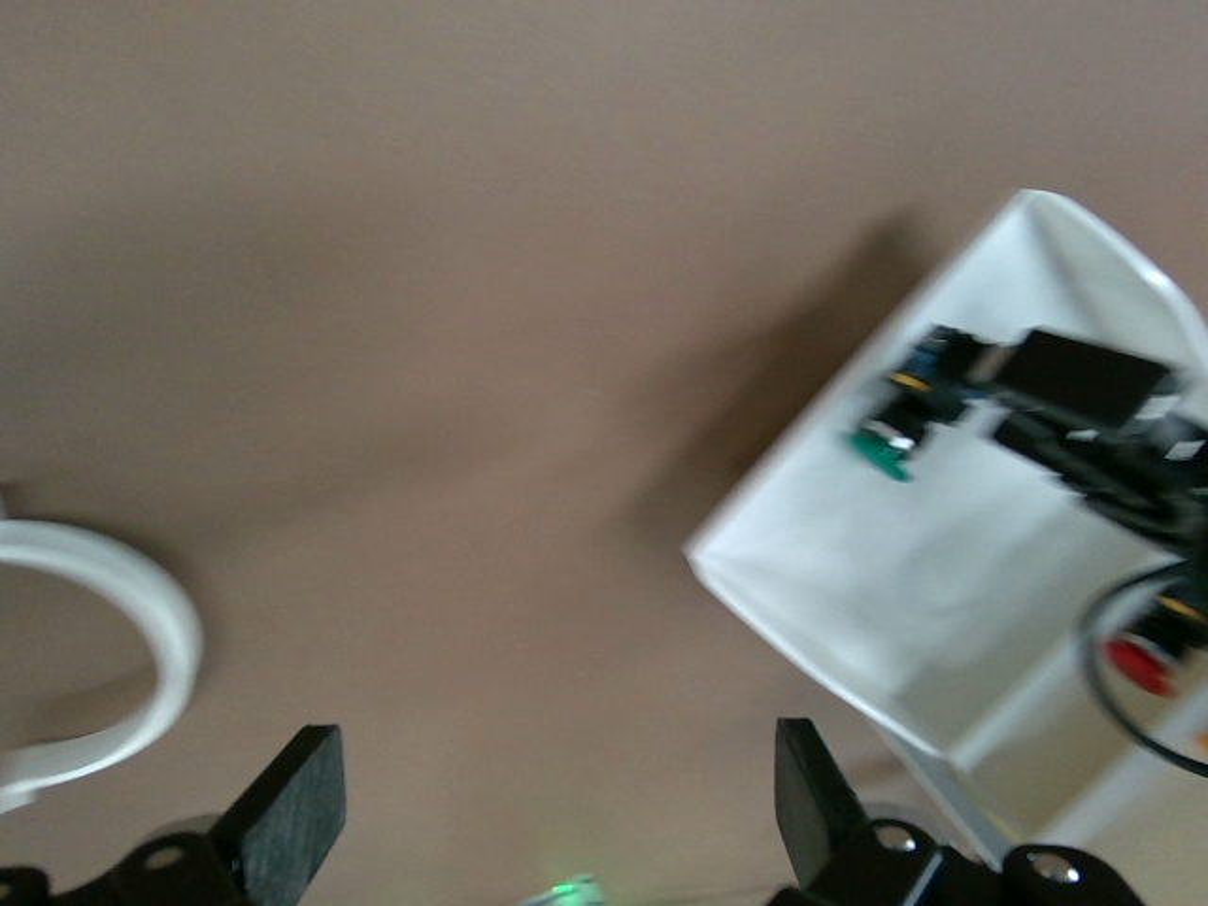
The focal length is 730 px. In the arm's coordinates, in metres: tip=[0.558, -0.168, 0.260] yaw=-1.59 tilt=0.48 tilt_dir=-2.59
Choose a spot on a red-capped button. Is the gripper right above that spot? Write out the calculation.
Red-capped button: at (1129, 659)
Spot straight below the gripper: (452, 356)
Gap right in the picture ≈ 0.338 m
Gap up in the picture ≈ -0.162 m
Picture right, in the arm's axes = (cos(yaw), sin(yaw)) = (cos(-1.59), sin(-1.59)) = (-0.019, -1.000)
Picture up, in the arm's axes = (-sin(yaw), cos(yaw)) = (1.000, -0.019)
Move = gap right · picture right + gap up · picture up = 0.338 · (-0.019, -1.000) + (-0.162) · (1.000, -0.019) = (-0.168, -0.335) m
Target = tip + move = (0.558, -0.168) + (-0.168, -0.335) = (0.390, -0.503) m
Length of the move = √((-0.168)² + (-0.335)²) = 0.375 m
Lined up (within 0.02 m)? 0.375 ≥ 0.02, so no
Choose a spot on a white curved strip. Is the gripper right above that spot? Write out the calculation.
White curved strip: at (85, 557)
Spot straight below the gripper: (452, 356)
Gap right in the picture ≈ -0.195 m
Gap up in the picture ≈ -0.078 m
Picture right, in the arm's axes = (cos(yaw), sin(yaw)) = (cos(-1.59), sin(-1.59)) = (-0.019, -1.000)
Picture up, in the arm's axes = (-sin(yaw), cos(yaw)) = (1.000, -0.019)
Move = gap right · picture right + gap up · picture up = -0.195 · (-0.019, -1.000) + (-0.078) · (1.000, -0.019) = (-0.074, 0.196) m
Target = tip + move = (0.558, -0.168) + (-0.074, 0.196) = (0.484, 0.028) m
Length of the move = √((-0.074)² + 0.196²) = 0.210 m
Lined up (within 0.02 m)? 0.210 ≥ 0.02, so no
